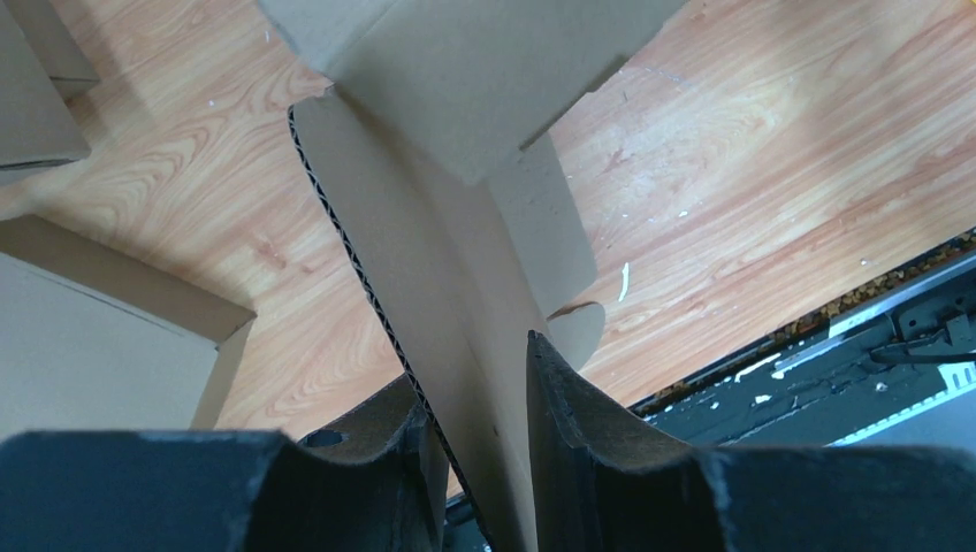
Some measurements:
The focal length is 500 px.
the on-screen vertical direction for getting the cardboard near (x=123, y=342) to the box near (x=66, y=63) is up
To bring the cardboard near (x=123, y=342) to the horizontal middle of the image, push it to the right.
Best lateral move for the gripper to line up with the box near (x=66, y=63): left.
